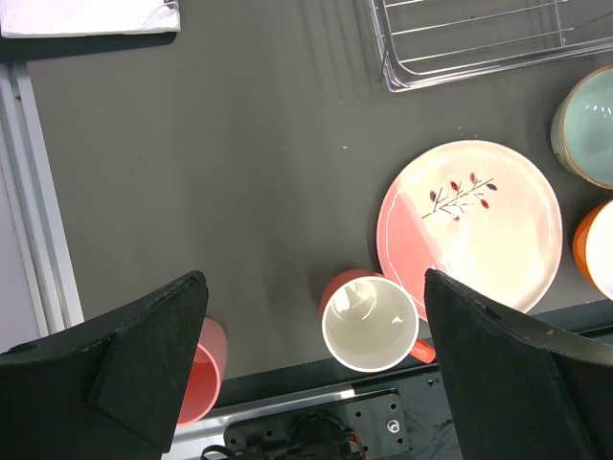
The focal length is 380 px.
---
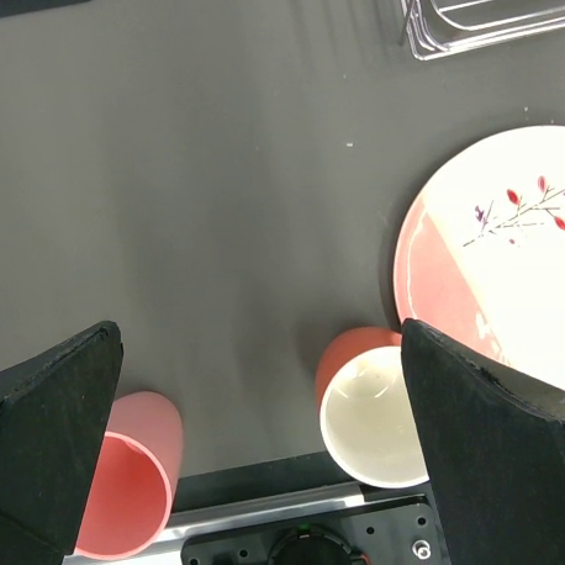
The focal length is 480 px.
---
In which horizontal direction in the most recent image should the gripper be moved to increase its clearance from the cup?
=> left
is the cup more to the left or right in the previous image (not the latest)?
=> left
